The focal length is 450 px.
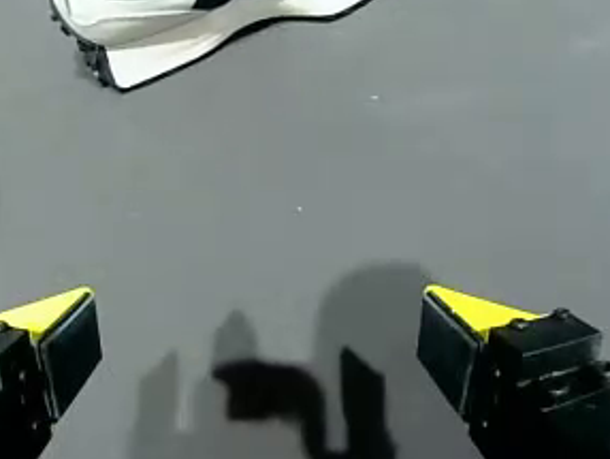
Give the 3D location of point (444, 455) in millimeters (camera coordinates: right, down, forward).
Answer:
(77, 126, 218)

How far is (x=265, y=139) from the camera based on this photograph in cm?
27.1

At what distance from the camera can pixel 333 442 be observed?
222mm

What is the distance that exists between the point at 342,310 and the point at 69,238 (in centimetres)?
16.7

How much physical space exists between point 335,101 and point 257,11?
8.1 cm

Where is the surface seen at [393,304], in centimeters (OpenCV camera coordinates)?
(4.8, 4.2, 24.3)

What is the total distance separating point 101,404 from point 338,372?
5.17 inches

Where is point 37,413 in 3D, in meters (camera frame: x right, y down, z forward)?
(-0.051, 0.040, 0.075)

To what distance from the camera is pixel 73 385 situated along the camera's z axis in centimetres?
9.4

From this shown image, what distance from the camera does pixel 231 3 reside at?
0.256 m

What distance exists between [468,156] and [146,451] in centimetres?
25.4

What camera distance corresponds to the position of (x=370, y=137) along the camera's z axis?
271 millimetres

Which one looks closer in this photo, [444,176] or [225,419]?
[225,419]

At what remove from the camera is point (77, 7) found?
22.0cm

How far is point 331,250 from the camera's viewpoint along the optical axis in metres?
0.251

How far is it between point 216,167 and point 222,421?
0.485 feet

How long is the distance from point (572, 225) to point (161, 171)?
0.855 feet

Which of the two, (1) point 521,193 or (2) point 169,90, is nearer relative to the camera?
(1) point 521,193

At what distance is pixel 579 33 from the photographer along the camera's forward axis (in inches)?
11.58

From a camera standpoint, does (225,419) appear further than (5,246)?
No

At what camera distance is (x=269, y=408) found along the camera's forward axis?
8.95 inches
